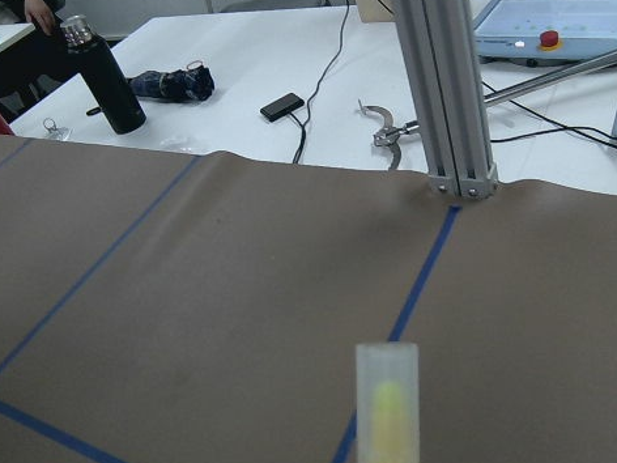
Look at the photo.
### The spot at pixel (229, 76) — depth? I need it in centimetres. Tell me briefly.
Estimated at 140 cm.

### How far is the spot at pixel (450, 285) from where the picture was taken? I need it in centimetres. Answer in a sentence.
The depth is 56 cm.

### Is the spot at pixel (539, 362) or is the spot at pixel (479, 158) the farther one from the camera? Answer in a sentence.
The spot at pixel (479, 158) is the farther one.

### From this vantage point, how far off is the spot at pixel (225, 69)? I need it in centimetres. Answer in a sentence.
That's 144 cm.

